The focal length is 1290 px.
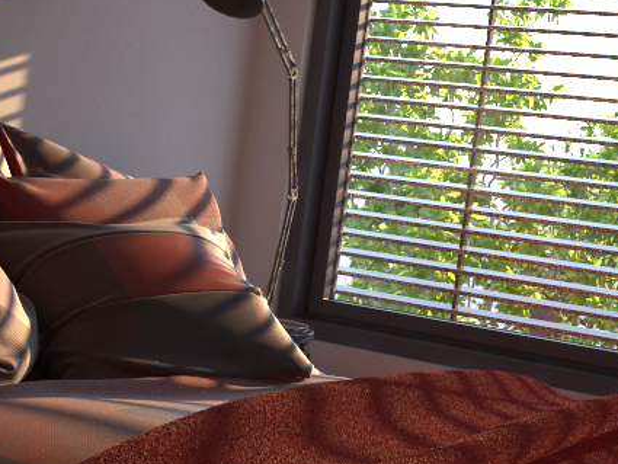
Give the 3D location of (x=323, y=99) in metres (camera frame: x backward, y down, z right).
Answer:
(-4.58, -0.47, 0.05)

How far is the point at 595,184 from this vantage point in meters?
4.12

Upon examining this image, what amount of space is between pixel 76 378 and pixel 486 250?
2.00 m

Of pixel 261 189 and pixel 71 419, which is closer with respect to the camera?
pixel 71 419

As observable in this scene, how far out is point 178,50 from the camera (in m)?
4.28

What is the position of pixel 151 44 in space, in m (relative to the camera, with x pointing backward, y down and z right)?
(-4.17, -0.60, -0.50)

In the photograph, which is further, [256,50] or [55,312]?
[256,50]

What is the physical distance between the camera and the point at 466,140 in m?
4.37

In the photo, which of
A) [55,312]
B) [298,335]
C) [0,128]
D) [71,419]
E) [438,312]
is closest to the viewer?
[71,419]

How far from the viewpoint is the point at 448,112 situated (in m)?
4.42

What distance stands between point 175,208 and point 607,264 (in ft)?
4.87

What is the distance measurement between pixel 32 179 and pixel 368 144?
5.40 ft

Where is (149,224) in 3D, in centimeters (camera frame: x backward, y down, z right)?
(-308, -2, -37)

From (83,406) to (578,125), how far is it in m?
2.39

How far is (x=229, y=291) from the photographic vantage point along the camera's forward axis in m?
2.89

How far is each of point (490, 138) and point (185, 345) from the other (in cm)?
187

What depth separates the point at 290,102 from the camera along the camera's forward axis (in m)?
4.13

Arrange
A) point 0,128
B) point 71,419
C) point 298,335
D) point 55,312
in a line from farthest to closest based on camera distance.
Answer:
1. point 298,335
2. point 0,128
3. point 55,312
4. point 71,419

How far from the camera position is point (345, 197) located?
15.2ft

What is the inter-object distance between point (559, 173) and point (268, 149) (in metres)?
1.05

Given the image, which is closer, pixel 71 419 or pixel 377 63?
pixel 71 419

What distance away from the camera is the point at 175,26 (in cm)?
425

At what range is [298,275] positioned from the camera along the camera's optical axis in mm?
4599
